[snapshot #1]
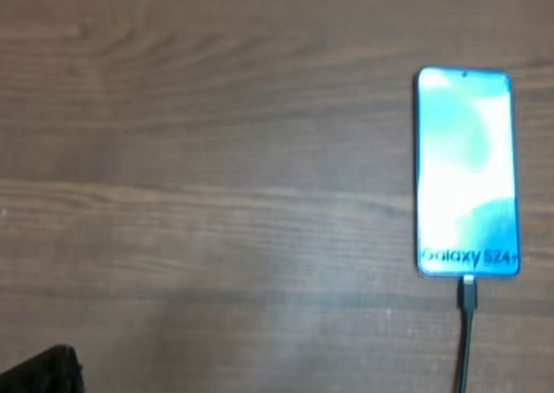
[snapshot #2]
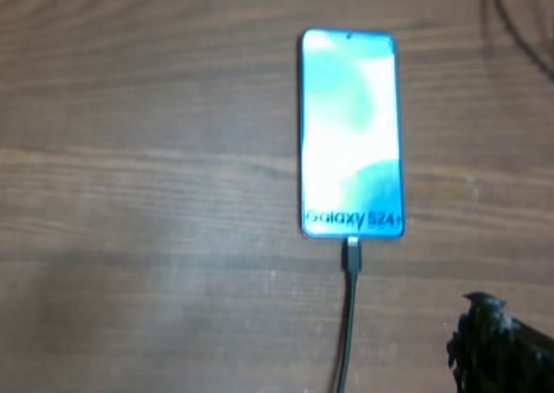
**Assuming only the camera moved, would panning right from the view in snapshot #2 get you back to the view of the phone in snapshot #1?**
No.

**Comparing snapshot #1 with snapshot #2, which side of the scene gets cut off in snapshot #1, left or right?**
Right.

